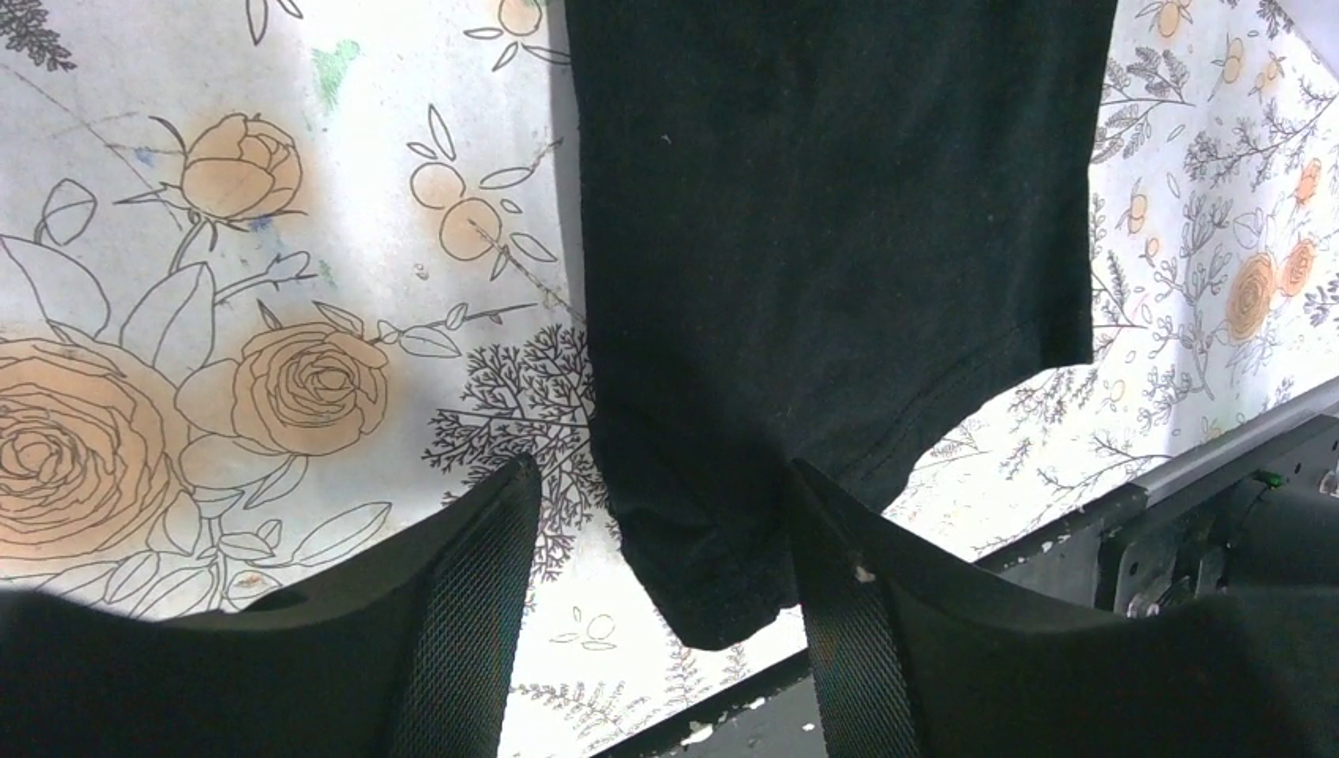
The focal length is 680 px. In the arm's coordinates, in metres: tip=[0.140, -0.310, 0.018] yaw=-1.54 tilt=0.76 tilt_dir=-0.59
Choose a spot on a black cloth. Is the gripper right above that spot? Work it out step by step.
Black cloth: at (839, 142)
Going straight down, the gripper lands at: (638, 454)
Error right in the image ≈ 0.055 m
Error up in the image ≈ 0.070 m
Image right, in the arm's axes = (cos(yaw), sin(yaw)) = (cos(-1.54), sin(-1.54)) = (0.031, -1.000)
Image up, in the arm's axes = (-sin(yaw), cos(yaw)) = (1.000, 0.031)
Move = error right × image right + error up × image up = 0.055 × (0.031, -1.000) + 0.070 × (1.000, 0.031) = (0.072, -0.053) m
New position = tip + move = (0.140, -0.310) + (0.072, -0.053) = (0.212, -0.363) m
Distance to move = √(0.072² + (-0.053)²) = 0.089 m
Lined up (within 0.02 m)? 0.089 ≥ 0.02, so no
